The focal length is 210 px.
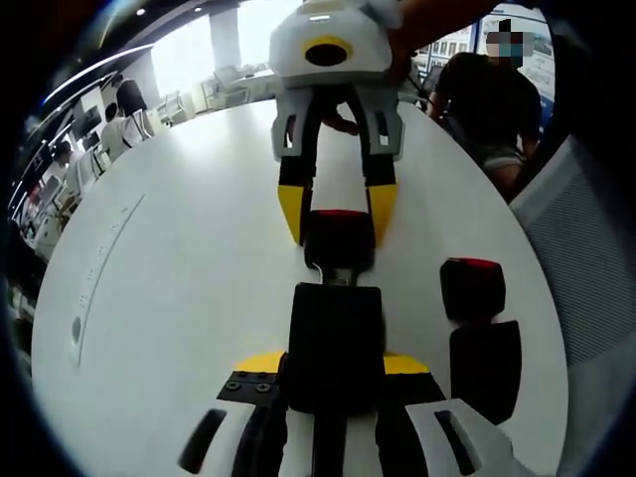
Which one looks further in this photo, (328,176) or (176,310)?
(328,176)

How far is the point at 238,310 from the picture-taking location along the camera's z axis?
0.137 meters

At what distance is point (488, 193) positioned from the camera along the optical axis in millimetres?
224

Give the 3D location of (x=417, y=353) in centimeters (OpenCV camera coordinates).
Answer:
(5.9, 6.6, 11.8)

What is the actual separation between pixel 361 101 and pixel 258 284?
0.155 metres

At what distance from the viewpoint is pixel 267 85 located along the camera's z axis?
1550 millimetres

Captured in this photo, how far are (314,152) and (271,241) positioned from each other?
3.23 inches

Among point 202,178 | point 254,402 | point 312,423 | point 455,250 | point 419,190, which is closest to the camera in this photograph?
point 254,402

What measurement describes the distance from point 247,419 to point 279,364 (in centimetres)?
3.9

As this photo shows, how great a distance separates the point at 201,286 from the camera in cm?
14.7

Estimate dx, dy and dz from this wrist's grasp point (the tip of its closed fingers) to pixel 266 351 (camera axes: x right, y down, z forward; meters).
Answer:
(-0.043, 0.005, 0.006)

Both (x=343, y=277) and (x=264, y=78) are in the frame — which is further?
(x=264, y=78)

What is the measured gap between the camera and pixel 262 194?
8.25 inches

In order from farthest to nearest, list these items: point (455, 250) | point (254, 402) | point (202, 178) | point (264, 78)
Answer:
point (264, 78)
point (202, 178)
point (455, 250)
point (254, 402)

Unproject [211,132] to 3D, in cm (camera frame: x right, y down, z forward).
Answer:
(-25.8, -26.6, 35.7)

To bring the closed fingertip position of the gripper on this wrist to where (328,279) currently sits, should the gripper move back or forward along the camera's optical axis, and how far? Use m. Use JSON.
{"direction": "forward", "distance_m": 0.032}

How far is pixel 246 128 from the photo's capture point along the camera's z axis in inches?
13.43

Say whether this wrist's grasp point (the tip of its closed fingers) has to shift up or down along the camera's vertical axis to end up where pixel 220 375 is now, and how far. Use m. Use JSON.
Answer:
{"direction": "down", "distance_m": 0.022}

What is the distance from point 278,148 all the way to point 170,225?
0.156m

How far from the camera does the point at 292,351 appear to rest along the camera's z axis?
91 mm

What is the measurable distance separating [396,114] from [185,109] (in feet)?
16.601

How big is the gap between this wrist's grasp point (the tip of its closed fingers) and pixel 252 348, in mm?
53

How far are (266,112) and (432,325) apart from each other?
0.517 m

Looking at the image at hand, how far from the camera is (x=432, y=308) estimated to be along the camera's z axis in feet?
0.446

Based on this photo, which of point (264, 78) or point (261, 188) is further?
point (264, 78)

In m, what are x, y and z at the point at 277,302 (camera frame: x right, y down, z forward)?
(-0.035, 0.035, 0.141)

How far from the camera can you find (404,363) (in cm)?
8.6
